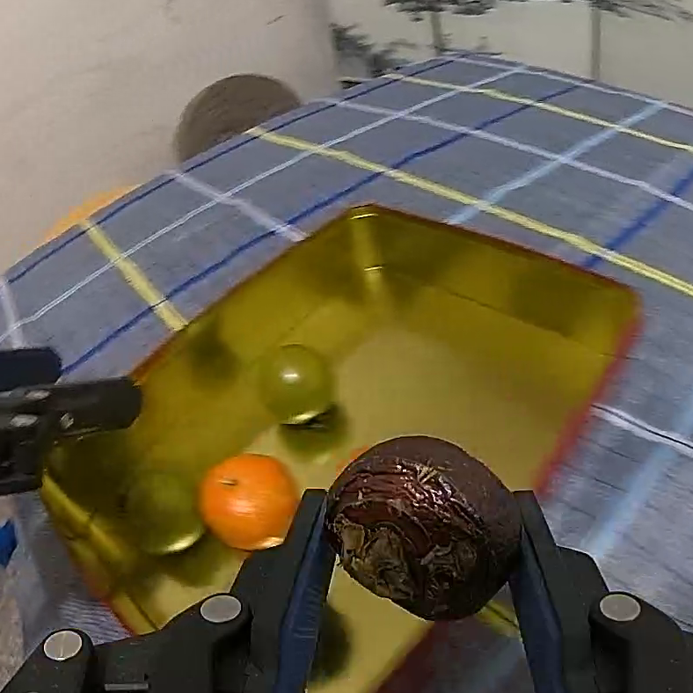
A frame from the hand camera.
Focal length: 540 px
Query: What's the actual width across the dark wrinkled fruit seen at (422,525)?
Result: A gripper closing on the dark wrinkled fruit seen at (422,525) needs an opening of about 0.037 m.
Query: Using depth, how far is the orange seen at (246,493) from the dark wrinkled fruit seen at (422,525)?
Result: distance from the orange seen at (246,493) to the dark wrinkled fruit seen at (422,525) is roughly 0.126 m
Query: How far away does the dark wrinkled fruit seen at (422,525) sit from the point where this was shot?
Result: The camera is separated from the dark wrinkled fruit seen at (422,525) by 0.092 m.
